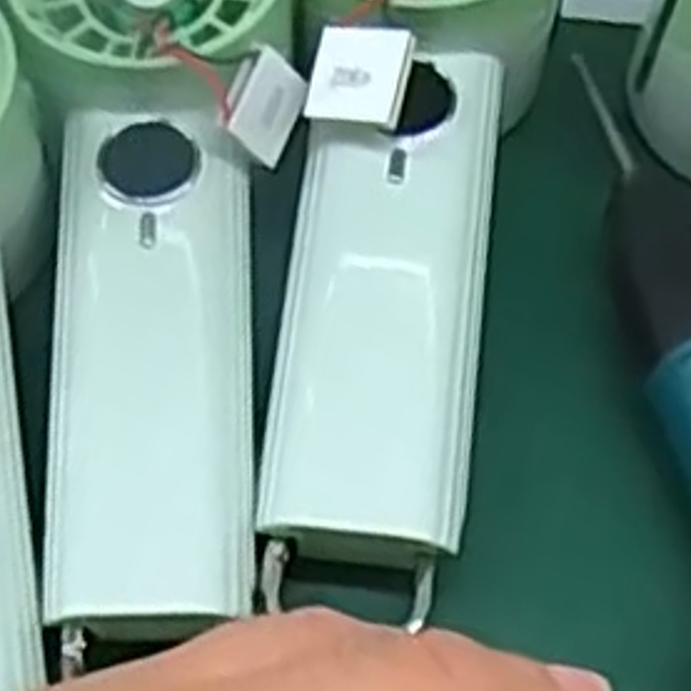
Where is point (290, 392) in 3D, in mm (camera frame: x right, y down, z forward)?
(-11, 10, 295)

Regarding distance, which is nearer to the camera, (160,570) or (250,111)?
(160,570)

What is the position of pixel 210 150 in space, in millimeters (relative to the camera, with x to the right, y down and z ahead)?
(-29, -41, 308)

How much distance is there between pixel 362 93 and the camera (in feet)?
1.004

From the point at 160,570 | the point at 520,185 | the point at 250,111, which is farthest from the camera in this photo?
the point at 520,185

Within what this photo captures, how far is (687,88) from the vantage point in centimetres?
33.5

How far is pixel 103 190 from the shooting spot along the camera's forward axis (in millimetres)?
306

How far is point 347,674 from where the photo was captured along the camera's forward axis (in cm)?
17.1

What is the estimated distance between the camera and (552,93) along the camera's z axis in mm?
371

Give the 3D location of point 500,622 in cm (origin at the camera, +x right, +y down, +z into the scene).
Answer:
(3.3, 5.9, 30.9)

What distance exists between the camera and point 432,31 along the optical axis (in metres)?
0.321

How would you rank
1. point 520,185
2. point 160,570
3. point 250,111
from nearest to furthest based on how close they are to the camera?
point 160,570, point 250,111, point 520,185

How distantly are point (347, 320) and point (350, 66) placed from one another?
0.054 meters

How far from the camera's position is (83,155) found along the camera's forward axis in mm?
313

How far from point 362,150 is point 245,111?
0.091 ft

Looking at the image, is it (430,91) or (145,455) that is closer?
(145,455)

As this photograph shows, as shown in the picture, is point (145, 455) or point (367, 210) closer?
point (145, 455)

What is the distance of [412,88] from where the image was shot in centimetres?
31.3

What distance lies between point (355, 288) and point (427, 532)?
55 millimetres

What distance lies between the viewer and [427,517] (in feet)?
0.919

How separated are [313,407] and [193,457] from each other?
1.10 inches

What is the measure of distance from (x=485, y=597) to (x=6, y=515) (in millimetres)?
104
